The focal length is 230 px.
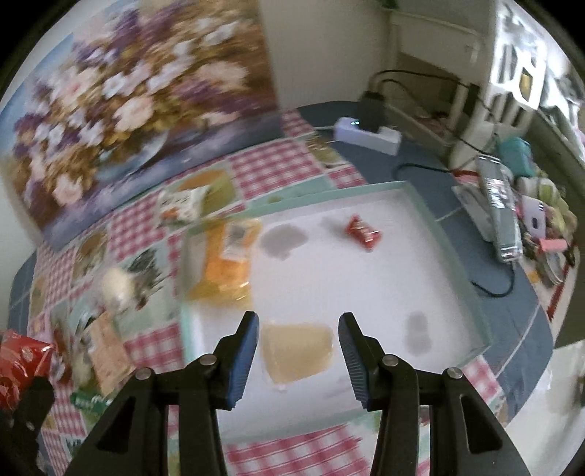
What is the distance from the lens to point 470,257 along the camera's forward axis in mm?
236

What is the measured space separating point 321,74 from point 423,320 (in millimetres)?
525

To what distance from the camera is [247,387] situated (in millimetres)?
183

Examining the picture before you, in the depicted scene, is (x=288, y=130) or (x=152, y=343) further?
(x=288, y=130)

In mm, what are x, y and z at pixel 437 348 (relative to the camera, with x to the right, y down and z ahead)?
(146, 94, 186)

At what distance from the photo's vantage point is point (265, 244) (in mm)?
258

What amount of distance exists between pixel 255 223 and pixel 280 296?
85 millimetres

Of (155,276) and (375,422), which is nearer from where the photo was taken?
(375,422)

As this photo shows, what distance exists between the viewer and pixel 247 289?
0.203 metres

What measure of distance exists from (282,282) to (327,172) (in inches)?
7.21

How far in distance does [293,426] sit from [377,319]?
0.134 m

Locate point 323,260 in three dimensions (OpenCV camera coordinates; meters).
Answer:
(0.030, 0.004, 0.244)

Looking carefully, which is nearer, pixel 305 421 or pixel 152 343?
pixel 305 421

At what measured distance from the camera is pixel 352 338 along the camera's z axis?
90 millimetres

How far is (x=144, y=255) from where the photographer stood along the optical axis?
266 mm

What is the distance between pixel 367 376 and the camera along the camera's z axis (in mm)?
68

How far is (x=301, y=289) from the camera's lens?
230 mm

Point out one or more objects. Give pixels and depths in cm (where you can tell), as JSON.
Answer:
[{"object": "orange bag", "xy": [226, 263], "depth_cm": 20.0}, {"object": "small red candy", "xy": [362, 230], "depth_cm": 24.2}, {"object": "white tray", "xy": [472, 304], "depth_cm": 18.4}, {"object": "pale snack", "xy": [297, 353]}]
